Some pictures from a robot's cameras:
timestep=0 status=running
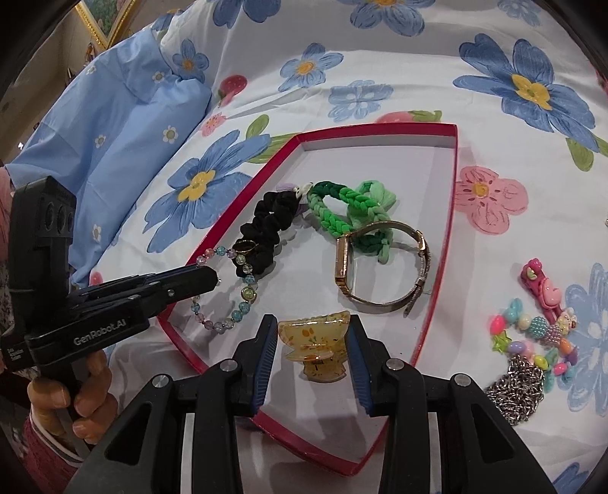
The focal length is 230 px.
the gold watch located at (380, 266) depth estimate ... 15.6 cm
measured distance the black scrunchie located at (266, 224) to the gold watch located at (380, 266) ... 10.2 cm
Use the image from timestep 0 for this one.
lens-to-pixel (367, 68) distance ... 29.7 cm
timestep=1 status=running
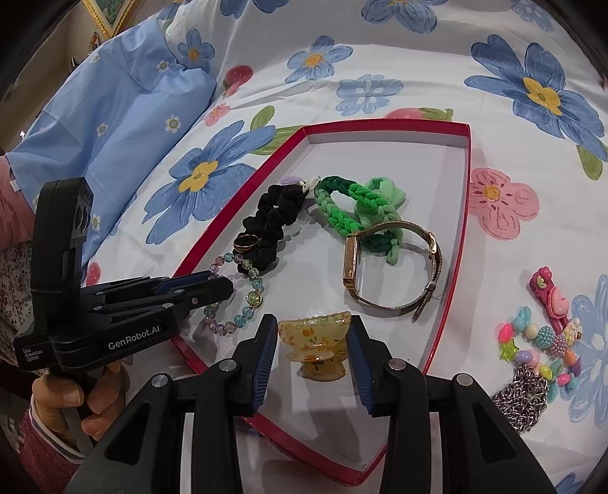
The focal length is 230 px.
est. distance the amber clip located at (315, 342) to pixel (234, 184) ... 24.4 cm
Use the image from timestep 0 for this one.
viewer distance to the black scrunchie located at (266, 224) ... 19.9 cm
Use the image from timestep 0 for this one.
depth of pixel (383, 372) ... 7.4 cm
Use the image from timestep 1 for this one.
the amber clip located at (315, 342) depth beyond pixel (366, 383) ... 4.1 cm
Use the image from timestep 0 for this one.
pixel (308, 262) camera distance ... 18.6 cm
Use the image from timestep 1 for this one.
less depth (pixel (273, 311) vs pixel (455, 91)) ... pixel (273, 311)
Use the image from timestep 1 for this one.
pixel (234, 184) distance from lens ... 28.5 cm
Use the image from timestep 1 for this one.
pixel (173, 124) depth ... 45.1 cm
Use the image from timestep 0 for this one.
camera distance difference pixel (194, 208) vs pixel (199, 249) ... 10.3 cm
